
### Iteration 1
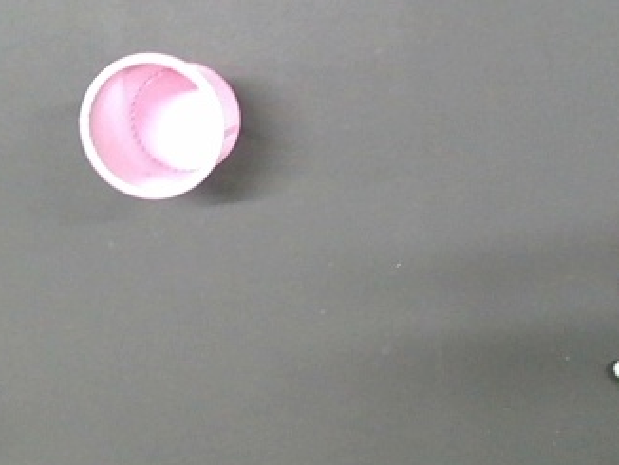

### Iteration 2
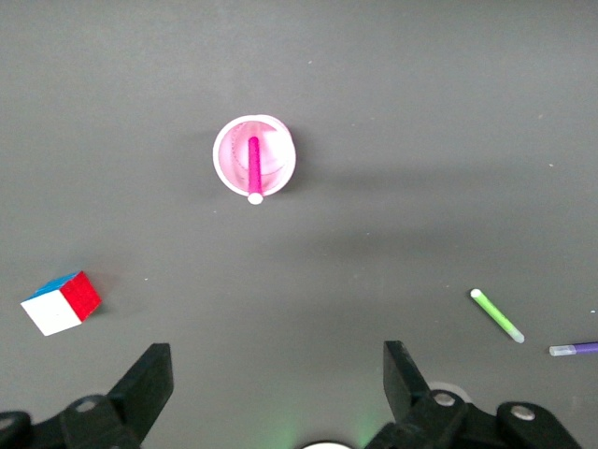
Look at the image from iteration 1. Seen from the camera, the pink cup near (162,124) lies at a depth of 55.9 centimetres.
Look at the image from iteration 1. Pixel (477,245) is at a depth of 57.2 centimetres.
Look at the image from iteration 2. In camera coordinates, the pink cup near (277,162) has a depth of 49.5 centimetres.
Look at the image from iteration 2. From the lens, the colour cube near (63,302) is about 50.0 centimetres away.
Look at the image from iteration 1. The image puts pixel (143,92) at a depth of 54.6 centimetres.
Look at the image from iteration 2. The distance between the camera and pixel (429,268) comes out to 56.0 centimetres.
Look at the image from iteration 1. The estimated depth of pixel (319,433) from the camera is 61.0 centimetres.
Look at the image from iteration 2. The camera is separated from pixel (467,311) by 58.7 centimetres.
